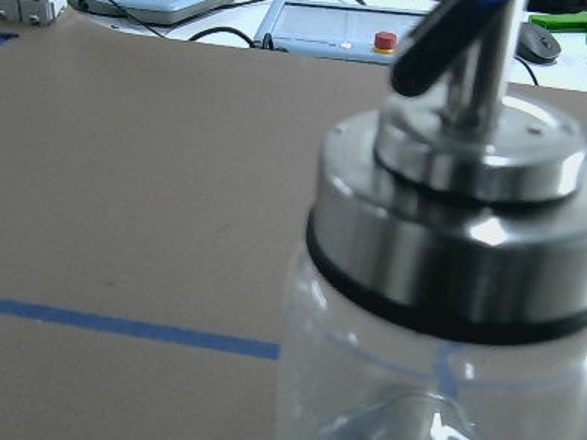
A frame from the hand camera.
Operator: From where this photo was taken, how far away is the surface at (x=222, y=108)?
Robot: In camera coordinates, the surface at (x=222, y=108) has a depth of 21.4 in.
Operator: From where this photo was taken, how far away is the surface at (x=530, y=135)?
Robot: In camera coordinates, the surface at (x=530, y=135) has a depth of 4.1 in.
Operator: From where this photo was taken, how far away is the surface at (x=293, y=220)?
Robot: In camera coordinates, the surface at (x=293, y=220) has a depth of 16.2 in.
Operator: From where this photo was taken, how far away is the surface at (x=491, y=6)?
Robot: In camera coordinates, the surface at (x=491, y=6) has a depth of 3.7 in.
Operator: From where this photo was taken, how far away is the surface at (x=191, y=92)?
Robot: In camera coordinates, the surface at (x=191, y=92) has a depth of 22.3 in.
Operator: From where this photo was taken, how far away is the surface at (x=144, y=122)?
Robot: In camera coordinates, the surface at (x=144, y=122) has a depth of 20.2 in.
